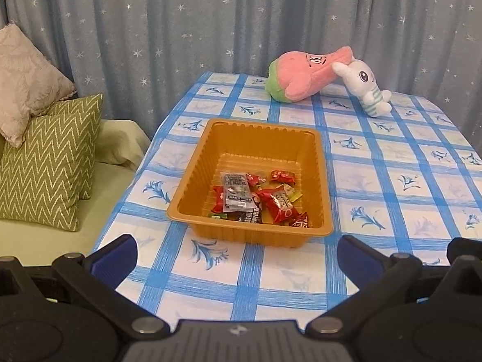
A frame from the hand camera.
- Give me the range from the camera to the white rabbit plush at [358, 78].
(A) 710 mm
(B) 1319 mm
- A
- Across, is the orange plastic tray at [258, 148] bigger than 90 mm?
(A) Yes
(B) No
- A
